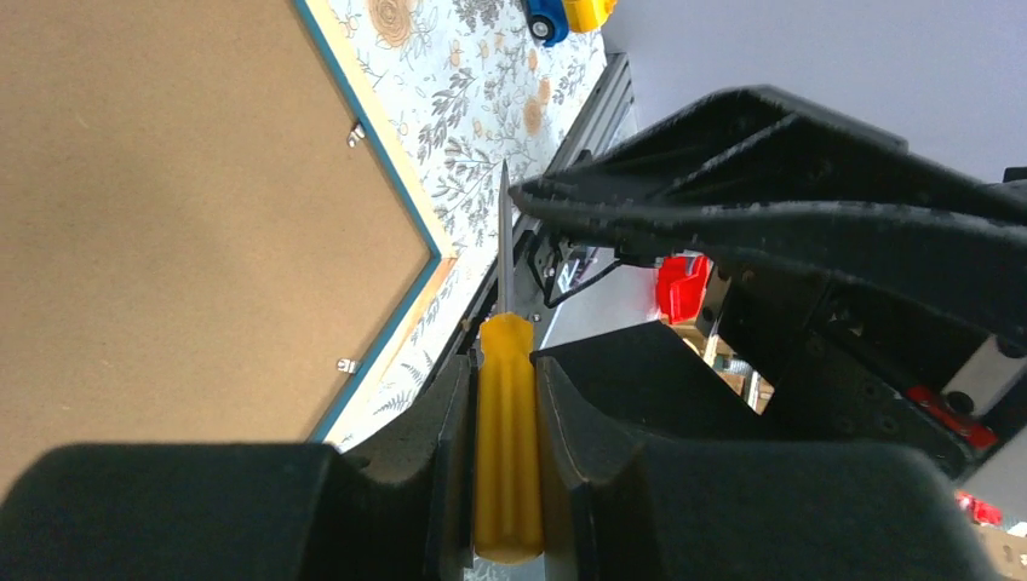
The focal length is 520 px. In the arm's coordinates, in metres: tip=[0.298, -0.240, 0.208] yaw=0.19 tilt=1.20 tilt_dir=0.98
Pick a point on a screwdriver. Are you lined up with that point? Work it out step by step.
Screwdriver: pixel (508, 489)
Going straight down, the gripper lands at: (160, 306)
Offset right in the picture ≈ -0.042 m (as if seen from straight overhead; perspective puts the point's pixel right of the landing spot)
Offset up in the picture ≈ -0.013 m
Picture right, in the arm's axes = (cos(yaw), sin(yaw)) = (cos(0.19), sin(0.19)) = (0.982, 0.189)
Picture up, in the arm's axes = (-sin(yaw), cos(yaw)) = (-0.189, 0.982)
Move = offset right × picture right + offset up × picture up = -0.042 × (0.982, 0.189) + (-0.013) × (-0.189, 0.982) = (-0.039, -0.021) m
Target = tip + move = (0.298, -0.240) + (-0.039, -0.021) = (0.259, -0.261) m
Length of the move = √((-0.039)² + (-0.021)²) = 0.044 m
Lined up (within 0.02 m)? 0.044 ≥ 0.02, so no
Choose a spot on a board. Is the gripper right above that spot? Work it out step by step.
Board: pixel (225, 259)
Going straight down, the gripper lands at: (160, 306)
Offset right in the picture ≈ 0.033 m
Offset up in the picture ≈ 0.019 m
Picture right, in the arm's axes = (cos(yaw), sin(yaw)) = (cos(0.19), sin(0.19)) = (0.982, 0.189)
Picture up, in the arm's axes = (-sin(yaw), cos(yaw)) = (-0.189, 0.982)
Move = offset right × picture right + offset up × picture up = 0.033 × (0.982, 0.189) + 0.019 × (-0.189, 0.982) = (0.029, 0.025) m
Target = tip + move = (0.298, -0.240) + (0.029, 0.025) = (0.327, -0.215) m
Length of the move = √(0.029² + 0.025²) = 0.038 m
Lined up (within 0.02 m)? 0.038 ≥ 0.02, so no
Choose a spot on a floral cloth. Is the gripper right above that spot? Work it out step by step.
Floral cloth: pixel (482, 93)
Going straight down, the gripper lands at: (160, 306)
Offset right in the picture ≈ 0.284 m
Offset up in the picture ≈ 0.150 m
Picture right, in the arm's axes = (cos(yaw), sin(yaw)) = (cos(0.19), sin(0.19)) = (0.982, 0.189)
Picture up, in the arm's axes = (-sin(yaw), cos(yaw)) = (-0.189, 0.982)
Move = offset right × picture right + offset up × picture up = 0.284 × (0.982, 0.189) + 0.150 × (-0.189, 0.982) = (0.251, 0.201) m
Target = tip + move = (0.298, -0.240) + (0.251, 0.201) = (0.549, -0.039) m
Length of the move = √(0.251² + 0.201²) = 0.322 m
Lined up (within 0.02 m)? 0.322 ≥ 0.02, so no
